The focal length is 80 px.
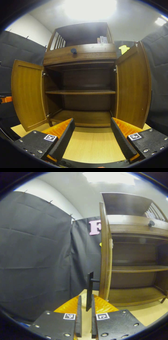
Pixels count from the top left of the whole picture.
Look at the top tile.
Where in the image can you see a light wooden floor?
[91,144]

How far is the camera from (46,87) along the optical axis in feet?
1.79

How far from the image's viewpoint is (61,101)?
0.76 metres

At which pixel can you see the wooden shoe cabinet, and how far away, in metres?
(82, 54), 0.455 metres

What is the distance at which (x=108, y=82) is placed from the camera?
724mm

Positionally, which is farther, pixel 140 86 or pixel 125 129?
pixel 140 86

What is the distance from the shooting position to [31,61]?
87.6cm

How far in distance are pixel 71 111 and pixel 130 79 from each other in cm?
66.5

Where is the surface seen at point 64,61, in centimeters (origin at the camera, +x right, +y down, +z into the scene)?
(-13.8, -16.9, 47.8)

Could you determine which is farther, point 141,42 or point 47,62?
point 47,62

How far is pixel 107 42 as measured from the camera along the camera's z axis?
2.131ft

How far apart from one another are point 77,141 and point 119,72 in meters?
0.57

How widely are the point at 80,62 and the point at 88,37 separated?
57.6 cm

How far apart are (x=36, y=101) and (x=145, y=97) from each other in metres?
0.61

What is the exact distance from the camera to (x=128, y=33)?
3.208 ft

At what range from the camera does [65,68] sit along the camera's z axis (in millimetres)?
642

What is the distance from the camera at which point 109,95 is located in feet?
2.35

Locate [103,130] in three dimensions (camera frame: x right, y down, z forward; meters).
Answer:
(0.143, 0.432, 0.487)

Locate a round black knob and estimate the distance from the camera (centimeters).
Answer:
[73,50], 42.4 centimeters

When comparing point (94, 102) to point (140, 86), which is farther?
point (94, 102)
